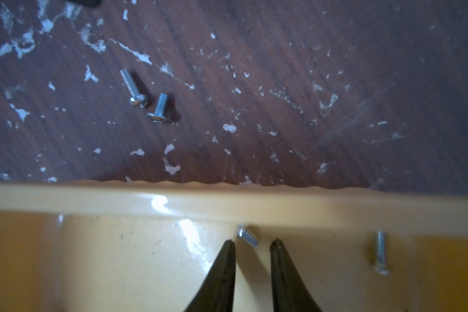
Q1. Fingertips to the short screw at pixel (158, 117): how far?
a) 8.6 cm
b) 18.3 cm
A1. a)

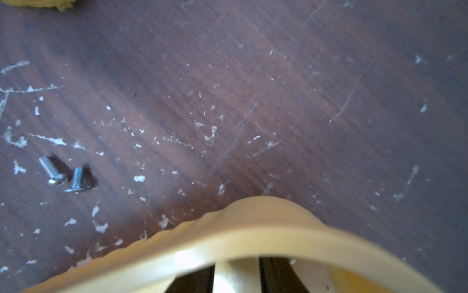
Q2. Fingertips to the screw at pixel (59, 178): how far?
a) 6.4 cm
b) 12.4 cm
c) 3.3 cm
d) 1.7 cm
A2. b)

